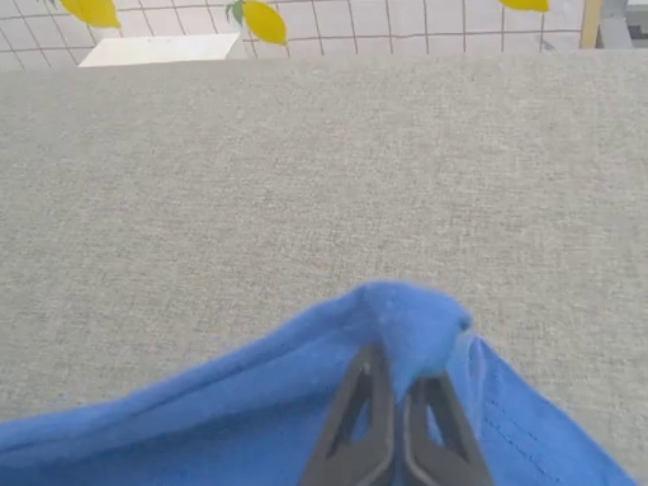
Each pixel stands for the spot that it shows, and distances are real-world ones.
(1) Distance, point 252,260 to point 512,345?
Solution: I'd say 9.6 centimetres.
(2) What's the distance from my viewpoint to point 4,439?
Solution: Around 16.6 centimetres.
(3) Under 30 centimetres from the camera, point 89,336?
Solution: Yes
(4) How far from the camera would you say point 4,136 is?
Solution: Roughly 32.3 centimetres from the viewpoint.
